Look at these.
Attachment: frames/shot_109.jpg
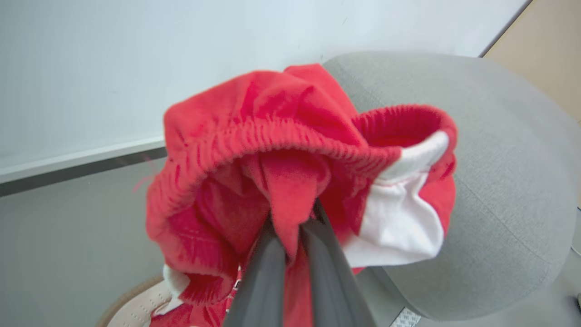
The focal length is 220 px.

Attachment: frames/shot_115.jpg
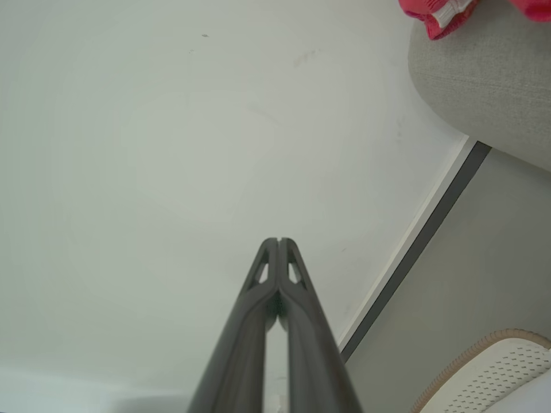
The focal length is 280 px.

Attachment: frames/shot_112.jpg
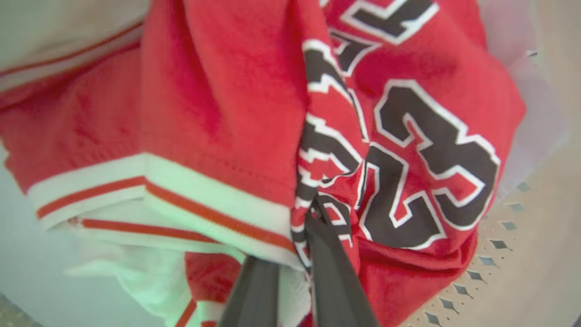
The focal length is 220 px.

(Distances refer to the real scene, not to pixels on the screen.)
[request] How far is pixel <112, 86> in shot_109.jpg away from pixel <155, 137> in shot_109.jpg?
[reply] Around 5.8 inches, point to point.
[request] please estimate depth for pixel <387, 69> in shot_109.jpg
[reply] 17.0 inches, roughly.
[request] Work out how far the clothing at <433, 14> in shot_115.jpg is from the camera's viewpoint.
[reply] It's 8.7 inches away.
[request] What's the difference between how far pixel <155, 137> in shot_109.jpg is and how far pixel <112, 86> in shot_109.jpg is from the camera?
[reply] Pixel <155, 137> in shot_109.jpg is 5.1 inches farther back.
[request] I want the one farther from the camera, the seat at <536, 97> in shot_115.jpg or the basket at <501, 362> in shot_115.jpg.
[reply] The basket is farther.
